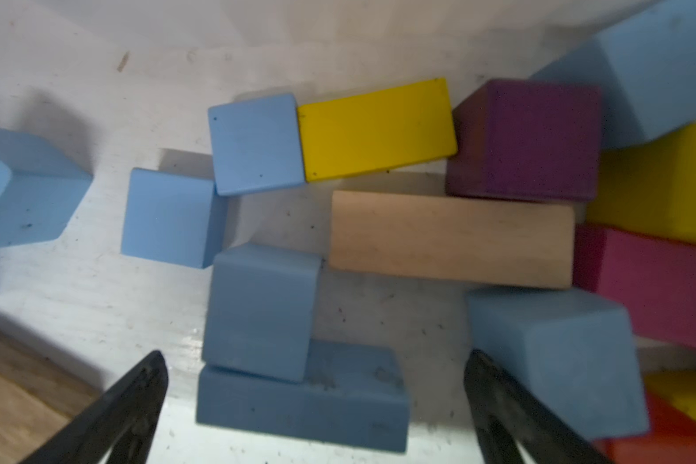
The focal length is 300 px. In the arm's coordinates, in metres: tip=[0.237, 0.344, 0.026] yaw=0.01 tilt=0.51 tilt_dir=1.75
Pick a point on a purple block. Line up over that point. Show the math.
Purple block: pixel (523, 140)
Spot straight below the gripper: (317, 366)
Error right in the image ≈ 0.056 m
Error up in the image ≈ 0.063 m
Image right, in the arm's axes = (cos(yaw), sin(yaw)) = (cos(0.01), sin(0.01)) = (1.000, 0.010)
Image up, in the arm's axes = (-sin(yaw), cos(yaw)) = (-0.010, 1.000)
Move = error right × image right + error up × image up = 0.056 × (1.000, 0.010) + 0.063 × (-0.010, 1.000) = (0.055, 0.064) m
New position = tip + move = (0.237, 0.344) + (0.055, 0.064) = (0.292, 0.408) m
Distance to move = √(0.055² + 0.064²) = 0.084 m
Lined up already (within 0.02 m)? 0.084 ≥ 0.02, so no
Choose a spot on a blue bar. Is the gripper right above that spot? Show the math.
Blue bar: pixel (302, 407)
Spot straight below the gripper: (317, 366)
Error right in the image ≈ -0.003 m
Error up in the image ≈ -0.006 m
Image right, in the arm's axes = (cos(yaw), sin(yaw)) = (cos(0.01), sin(0.01)) = (1.000, 0.010)
Image up, in the arm's axes = (-sin(yaw), cos(yaw)) = (-0.010, 1.000)
Move = error right × image right + error up × image up = -0.003 × (1.000, 0.010) + (-0.006) × (-0.010, 1.000) = (-0.003, -0.006) m
New position = tip + move = (0.237, 0.344) + (-0.003, -0.006) = (0.234, 0.338) m
Distance to move = √((-0.003)² + (-0.006)²) = 0.007 m
Lined up (within 0.02 m)? 0.007 < 0.02, so yes
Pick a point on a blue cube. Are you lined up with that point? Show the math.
Blue cube: pixel (261, 310)
Spot straight below the gripper: (317, 366)
Error right in the image ≈ -0.015 m
Error up in the image ≈ 0.019 m
Image right, in the arm's axes = (cos(yaw), sin(yaw)) = (cos(0.01), sin(0.01)) = (1.000, 0.010)
Image up, in the arm's axes = (-sin(yaw), cos(yaw)) = (-0.010, 1.000)
Move = error right × image right + error up × image up = -0.015 × (1.000, 0.010) + 0.019 × (-0.010, 1.000) = (-0.015, 0.019) m
New position = tip + move = (0.237, 0.344) + (-0.015, 0.019) = (0.222, 0.363) m
Distance to move = √((-0.015)² + 0.019²) = 0.024 m
Lined up (within 0.02 m)? 0.024 ≥ 0.02, so no
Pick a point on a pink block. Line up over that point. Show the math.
Pink block: pixel (665, 292)
Spot straight below the gripper: (317, 366)
Error right in the image ≈ 0.103 m
Error up in the image ≈ 0.024 m
Image right, in the arm's axes = (cos(yaw), sin(yaw)) = (cos(0.01), sin(0.01)) = (1.000, 0.010)
Image up, in the arm's axes = (-sin(yaw), cos(yaw)) = (-0.010, 1.000)
Move = error right × image right + error up × image up = 0.103 × (1.000, 0.010) + 0.024 × (-0.010, 1.000) = (0.103, 0.025) m
New position = tip + move = (0.237, 0.344) + (0.103, 0.025) = (0.340, 0.369) m
Distance to move = √(0.103² + 0.025²) = 0.106 m
Lined up already (within 0.02 m)? 0.106 ≥ 0.02, so no
